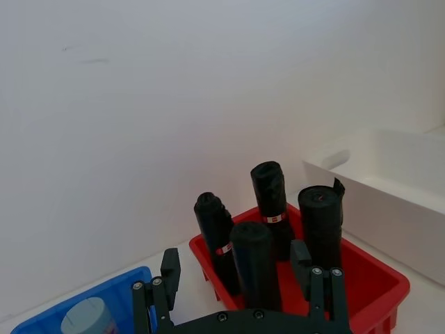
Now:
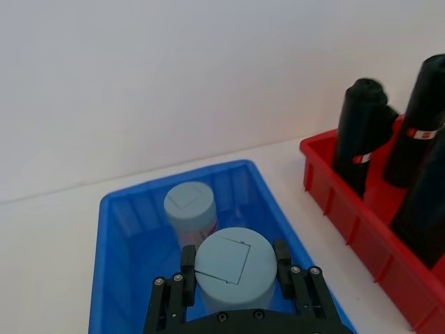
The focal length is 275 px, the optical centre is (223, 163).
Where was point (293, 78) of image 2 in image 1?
[187, 187]
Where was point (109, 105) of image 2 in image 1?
[30, 241]
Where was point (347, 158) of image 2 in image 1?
[213, 252]
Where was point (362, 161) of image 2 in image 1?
[223, 251]
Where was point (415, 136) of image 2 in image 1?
[268, 221]
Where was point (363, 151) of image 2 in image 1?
[221, 244]
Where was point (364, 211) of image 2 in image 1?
[224, 294]
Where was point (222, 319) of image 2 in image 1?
on the gripper
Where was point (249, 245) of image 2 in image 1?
out of view
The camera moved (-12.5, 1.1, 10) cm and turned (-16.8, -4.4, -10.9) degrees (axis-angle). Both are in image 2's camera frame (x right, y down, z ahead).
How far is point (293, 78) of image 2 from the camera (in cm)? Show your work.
Match in image 1: (187, 187)
Lens distortion: small
With the camera's turn undone = (187, 187) rotated by (16.8, 4.4, 10.9) degrees = (212, 101)
Disparity in x = 212 − 293 = -81 px
Pixels from centre = 212 − 223 = -11 px
Depth = (focal length × move right − pixels from centre × move ahead) ÷ disparity = (275 × (-12.5) − (-11) × 10) ÷ (-81) = (-3437.5 − (-110)) ÷ (-81) = -3327.5 ÷ (-81) = 41.1 cm
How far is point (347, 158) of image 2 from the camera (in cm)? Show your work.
Match in image 1: (213, 252)
Lens distortion: small
With the camera's turn undone = (213, 252) rotated by (16.8, 4.4, 10.9) degrees = (226, 167)
Disparity in x = 226 − 347 = -121 px
Pixels from centre = 226 − 223 = 3 px
Depth = (focal length × move right − pixels from centre × move ahead) ÷ disparity = (275 × (-12.5) − 3 × 10) ÷ (-121) = (-3437.5 − 30) ÷ (-121) = -3467.5 ÷ (-121) = 28.7 cm
